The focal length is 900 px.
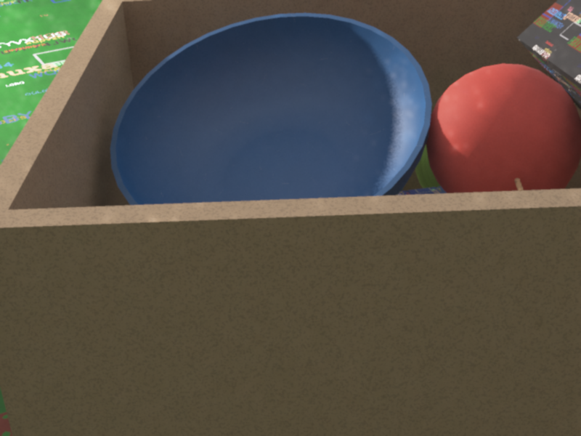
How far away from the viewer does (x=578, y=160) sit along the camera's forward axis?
0.443m

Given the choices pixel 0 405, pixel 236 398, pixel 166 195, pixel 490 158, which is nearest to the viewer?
pixel 236 398

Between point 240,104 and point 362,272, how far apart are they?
0.228m

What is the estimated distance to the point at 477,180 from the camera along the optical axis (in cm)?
43.5

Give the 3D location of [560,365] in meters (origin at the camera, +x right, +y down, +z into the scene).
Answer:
(0.105, 0.058, 0.351)

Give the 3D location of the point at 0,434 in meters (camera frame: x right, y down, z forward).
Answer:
(-0.176, 0.131, 0.546)

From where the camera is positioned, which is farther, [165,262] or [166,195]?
[166,195]

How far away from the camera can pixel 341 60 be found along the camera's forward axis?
0.519m

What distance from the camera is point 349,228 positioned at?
0.320 meters

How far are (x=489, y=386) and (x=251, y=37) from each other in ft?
0.864

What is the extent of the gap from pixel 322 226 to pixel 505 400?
11.0 cm

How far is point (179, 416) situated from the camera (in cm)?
36.2

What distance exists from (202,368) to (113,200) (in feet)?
0.640

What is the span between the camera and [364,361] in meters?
0.349

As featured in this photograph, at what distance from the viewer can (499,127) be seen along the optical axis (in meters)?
0.423

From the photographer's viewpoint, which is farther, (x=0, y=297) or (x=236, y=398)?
(x=236, y=398)

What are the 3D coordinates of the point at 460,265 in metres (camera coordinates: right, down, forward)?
(0.062, 0.017, 0.328)

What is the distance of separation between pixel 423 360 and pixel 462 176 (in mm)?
120

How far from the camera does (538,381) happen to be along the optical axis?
355mm

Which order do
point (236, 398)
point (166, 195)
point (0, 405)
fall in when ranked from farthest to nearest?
point (0, 405) > point (166, 195) > point (236, 398)

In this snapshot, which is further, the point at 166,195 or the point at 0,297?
the point at 166,195

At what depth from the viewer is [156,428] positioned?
36.5cm

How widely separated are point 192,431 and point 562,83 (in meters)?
0.295
